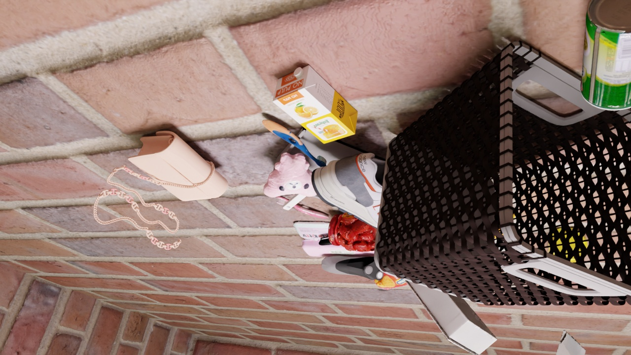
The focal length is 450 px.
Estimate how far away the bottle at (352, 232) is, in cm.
96.8
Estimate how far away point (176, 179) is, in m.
0.766
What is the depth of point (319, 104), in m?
0.622
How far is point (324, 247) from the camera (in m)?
1.083
